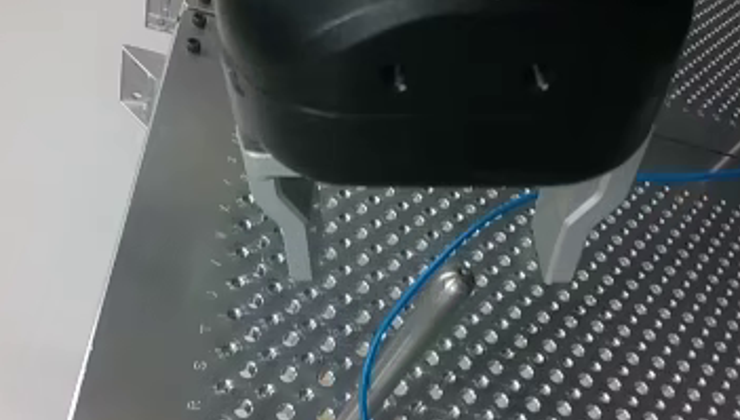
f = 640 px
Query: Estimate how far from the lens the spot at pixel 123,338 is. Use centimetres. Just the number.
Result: 30.7
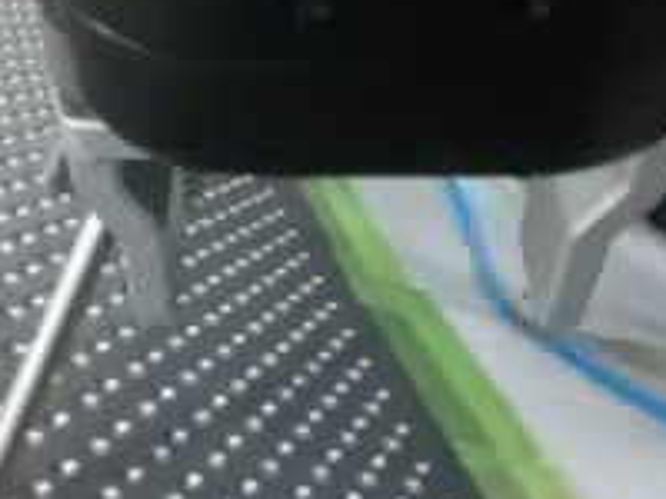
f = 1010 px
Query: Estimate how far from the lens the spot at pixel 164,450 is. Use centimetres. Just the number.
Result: 31.3
